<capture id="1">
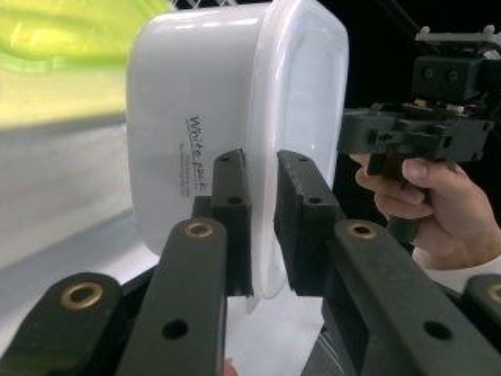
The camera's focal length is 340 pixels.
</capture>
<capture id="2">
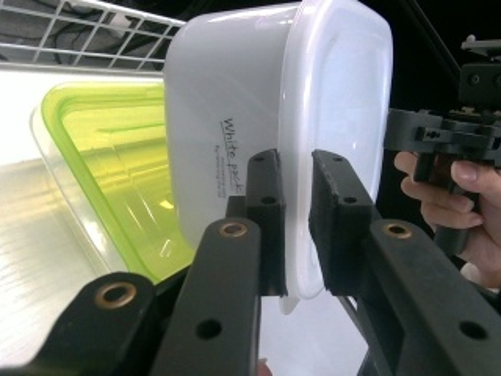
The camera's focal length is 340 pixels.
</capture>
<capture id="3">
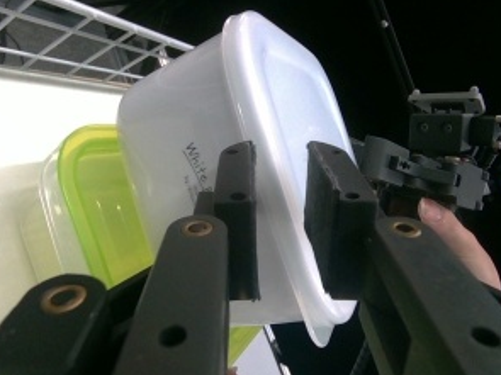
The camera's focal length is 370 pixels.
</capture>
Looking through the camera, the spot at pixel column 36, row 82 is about 7.2 inches away.
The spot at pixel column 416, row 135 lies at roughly 11.5 inches from the camera.
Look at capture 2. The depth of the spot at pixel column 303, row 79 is 4.0 inches.
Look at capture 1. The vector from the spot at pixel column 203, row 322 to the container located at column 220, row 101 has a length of 4.0 inches.
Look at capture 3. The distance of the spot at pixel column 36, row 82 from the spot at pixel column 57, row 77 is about 0.5 inches.
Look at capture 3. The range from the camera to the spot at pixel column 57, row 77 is 7.6 inches.
